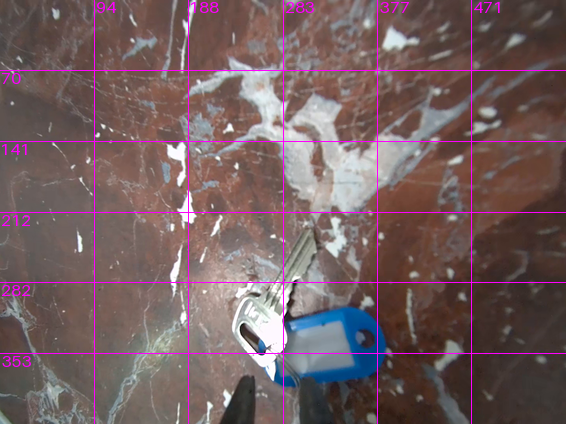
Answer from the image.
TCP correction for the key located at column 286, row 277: 0 inches right, 1 inch up
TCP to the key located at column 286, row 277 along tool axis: 1 inch
